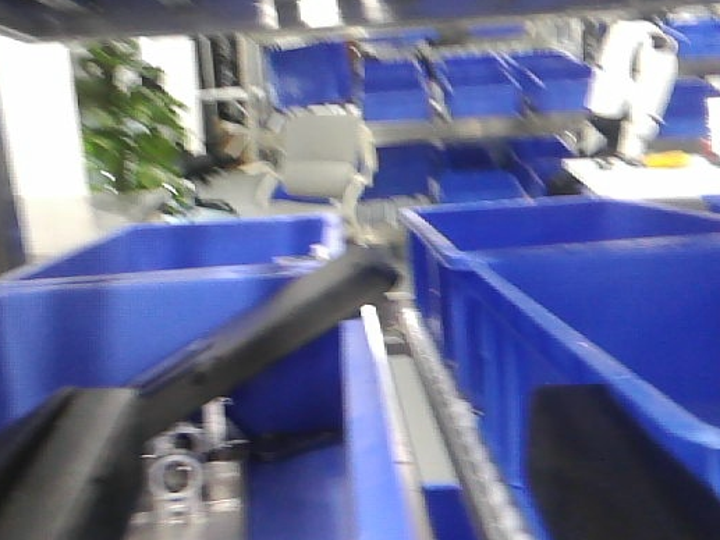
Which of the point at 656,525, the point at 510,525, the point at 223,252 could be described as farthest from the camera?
the point at 223,252

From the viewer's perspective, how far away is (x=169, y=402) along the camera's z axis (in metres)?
0.541

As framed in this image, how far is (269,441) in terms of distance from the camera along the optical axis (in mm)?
647

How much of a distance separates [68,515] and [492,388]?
0.571 metres

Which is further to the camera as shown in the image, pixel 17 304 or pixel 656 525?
pixel 17 304

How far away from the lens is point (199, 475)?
0.568 metres

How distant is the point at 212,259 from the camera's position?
38.77 inches

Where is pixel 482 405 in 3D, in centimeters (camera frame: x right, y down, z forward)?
(11.6, 12.9, 67.5)

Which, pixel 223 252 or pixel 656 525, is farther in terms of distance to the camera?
pixel 223 252

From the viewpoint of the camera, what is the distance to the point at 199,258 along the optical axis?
38.59 inches

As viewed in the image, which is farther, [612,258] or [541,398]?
[612,258]

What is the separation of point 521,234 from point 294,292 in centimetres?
59.3

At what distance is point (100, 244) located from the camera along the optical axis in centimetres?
89.7

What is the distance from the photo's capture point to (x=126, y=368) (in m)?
0.644

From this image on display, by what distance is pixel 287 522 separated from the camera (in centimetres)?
54.4

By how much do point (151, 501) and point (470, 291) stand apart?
323mm

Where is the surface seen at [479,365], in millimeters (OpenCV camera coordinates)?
(112, 89, 663)

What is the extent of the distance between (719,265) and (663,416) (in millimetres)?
440

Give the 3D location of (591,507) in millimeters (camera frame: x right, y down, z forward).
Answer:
(32, 33, 101)

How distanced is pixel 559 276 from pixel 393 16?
39.9 cm

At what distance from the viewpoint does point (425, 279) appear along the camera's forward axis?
0.908 metres

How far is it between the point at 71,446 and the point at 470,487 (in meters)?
0.571

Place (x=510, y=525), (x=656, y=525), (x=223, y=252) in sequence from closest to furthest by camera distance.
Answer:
(x=656, y=525) → (x=510, y=525) → (x=223, y=252)
